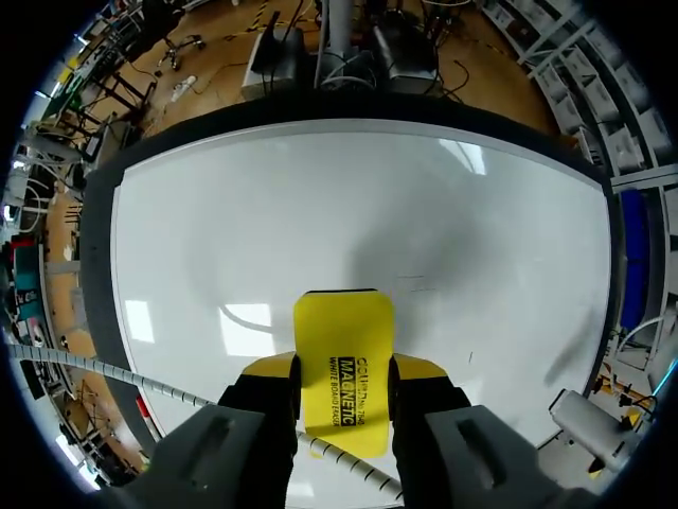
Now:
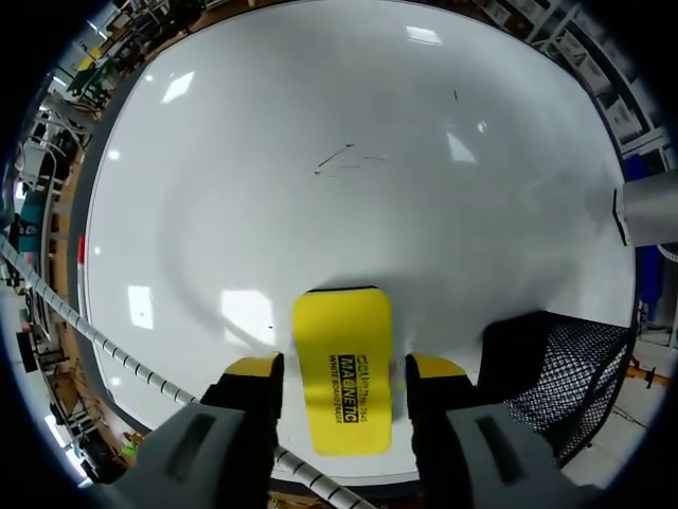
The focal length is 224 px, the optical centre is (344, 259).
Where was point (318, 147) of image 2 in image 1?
hidden
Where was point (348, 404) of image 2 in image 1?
moved
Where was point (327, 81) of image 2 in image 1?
hidden
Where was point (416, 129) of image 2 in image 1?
hidden
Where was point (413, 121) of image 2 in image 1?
hidden
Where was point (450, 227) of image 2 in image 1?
hidden
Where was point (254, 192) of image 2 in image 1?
hidden
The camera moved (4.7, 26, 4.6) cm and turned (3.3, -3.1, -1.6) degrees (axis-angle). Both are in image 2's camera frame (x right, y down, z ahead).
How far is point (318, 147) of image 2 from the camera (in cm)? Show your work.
Same point in image 1: hidden, so can't triangulate
Depth ≈ 13.7 cm
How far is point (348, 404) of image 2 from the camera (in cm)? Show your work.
Same point in image 1: it moved, so can't triangulate
Depth ≈ 10.4 cm
